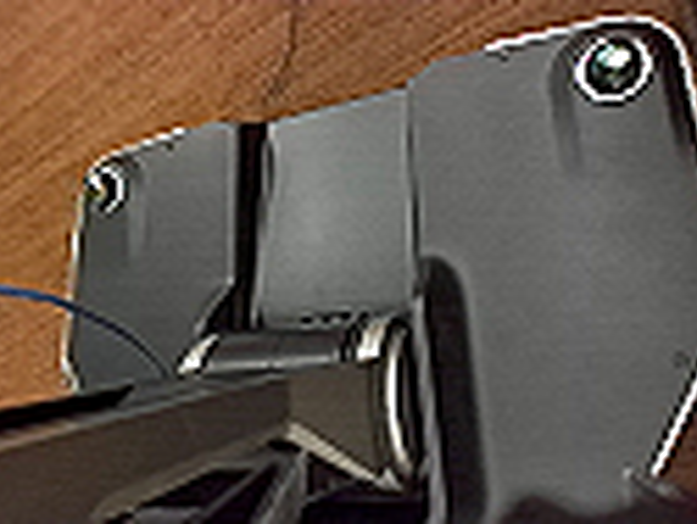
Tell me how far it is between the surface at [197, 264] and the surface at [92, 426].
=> Roughly 0.38 m in a straight line.
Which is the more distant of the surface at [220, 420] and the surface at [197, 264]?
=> It would be the surface at [197, 264].
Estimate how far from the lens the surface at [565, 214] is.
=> Somewhere near 0.40 m.
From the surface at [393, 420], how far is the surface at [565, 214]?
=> 0.21 m
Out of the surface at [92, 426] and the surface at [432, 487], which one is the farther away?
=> The surface at [432, 487] is the farther one.
